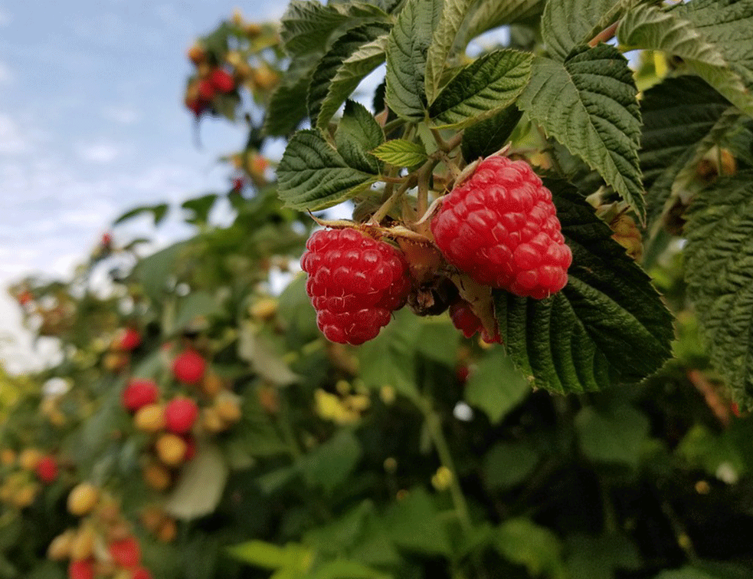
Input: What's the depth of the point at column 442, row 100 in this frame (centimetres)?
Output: 13.8
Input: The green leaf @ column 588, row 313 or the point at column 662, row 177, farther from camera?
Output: point at column 662, row 177
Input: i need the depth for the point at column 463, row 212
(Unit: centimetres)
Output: 13.3
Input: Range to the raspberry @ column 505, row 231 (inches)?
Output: 5.3
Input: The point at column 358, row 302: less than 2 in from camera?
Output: no
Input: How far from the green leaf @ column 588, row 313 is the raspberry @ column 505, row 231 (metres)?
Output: 0.021
